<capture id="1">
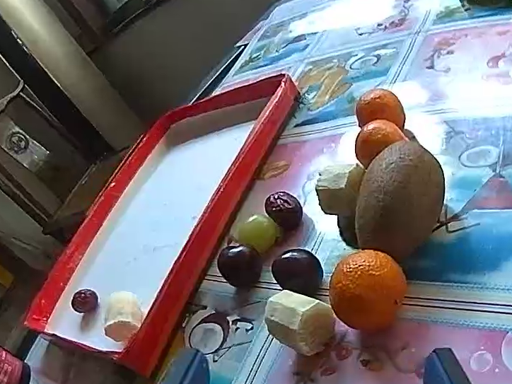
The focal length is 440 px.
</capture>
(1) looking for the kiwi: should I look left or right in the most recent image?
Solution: right
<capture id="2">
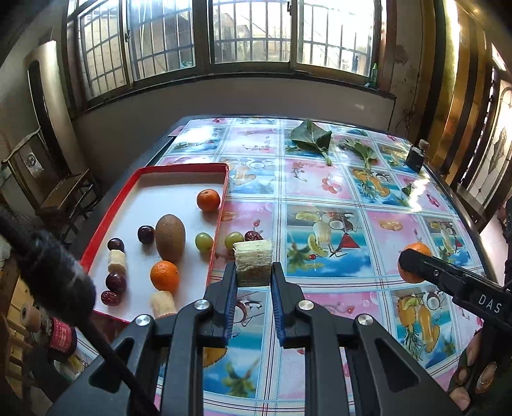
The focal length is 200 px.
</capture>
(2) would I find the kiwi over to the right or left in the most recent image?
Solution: left
